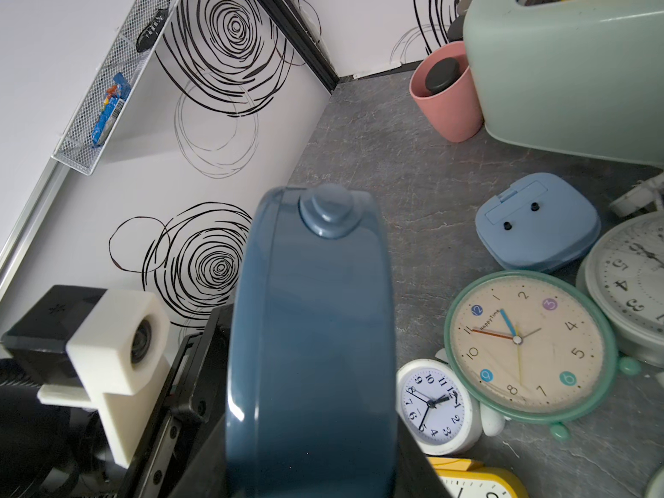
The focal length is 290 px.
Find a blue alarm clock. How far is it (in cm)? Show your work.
Pixel: (538, 223)
Edge pixels: (511, 184), (564, 264)
Apparent span = √((564 - 511)² + (264 - 184)²) = 96 px
Physical span ≈ 9.4 cm
Distance from the camera = focal length · physical span / apparent span = 290 · 9.4 / 96 = 28.4 cm
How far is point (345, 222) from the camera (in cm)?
7.7
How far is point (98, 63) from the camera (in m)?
0.493
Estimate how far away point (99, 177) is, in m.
0.550
